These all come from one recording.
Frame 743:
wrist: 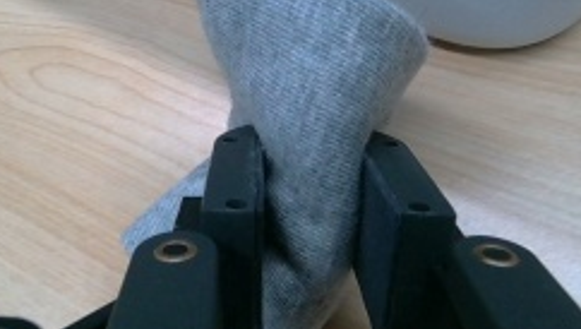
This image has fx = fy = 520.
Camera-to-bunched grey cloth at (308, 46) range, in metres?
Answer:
0.079
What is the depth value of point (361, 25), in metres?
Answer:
0.078
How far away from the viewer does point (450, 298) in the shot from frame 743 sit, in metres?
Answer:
0.070
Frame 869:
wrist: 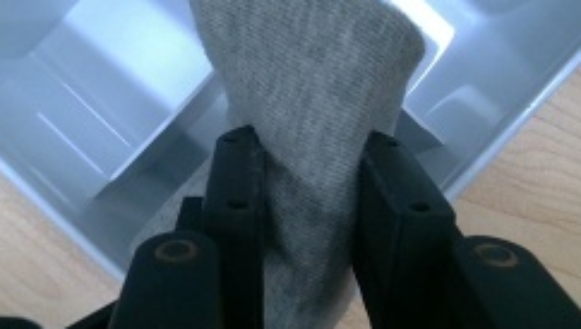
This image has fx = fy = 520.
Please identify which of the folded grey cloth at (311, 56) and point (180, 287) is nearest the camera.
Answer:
point (180, 287)
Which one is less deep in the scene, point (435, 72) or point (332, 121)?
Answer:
point (332, 121)
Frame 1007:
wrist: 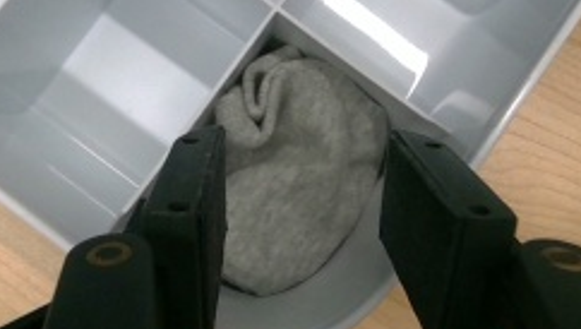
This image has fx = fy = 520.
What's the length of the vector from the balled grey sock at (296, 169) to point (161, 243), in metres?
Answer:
0.088
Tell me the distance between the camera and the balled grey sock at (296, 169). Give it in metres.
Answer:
0.157
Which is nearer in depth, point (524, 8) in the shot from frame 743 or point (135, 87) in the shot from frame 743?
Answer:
point (524, 8) in the shot from frame 743
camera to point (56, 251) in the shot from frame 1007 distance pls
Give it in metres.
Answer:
0.190
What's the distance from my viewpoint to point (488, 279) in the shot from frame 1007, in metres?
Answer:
0.077
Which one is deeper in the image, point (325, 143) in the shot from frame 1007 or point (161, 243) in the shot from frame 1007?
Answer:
point (325, 143) in the shot from frame 1007
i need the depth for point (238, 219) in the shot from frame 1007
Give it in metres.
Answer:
0.157
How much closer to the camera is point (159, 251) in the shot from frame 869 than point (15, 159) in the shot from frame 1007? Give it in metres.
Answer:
0.073
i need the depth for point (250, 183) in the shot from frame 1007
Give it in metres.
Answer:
0.158
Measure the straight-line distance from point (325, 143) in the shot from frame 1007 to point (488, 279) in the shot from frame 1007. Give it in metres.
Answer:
0.085
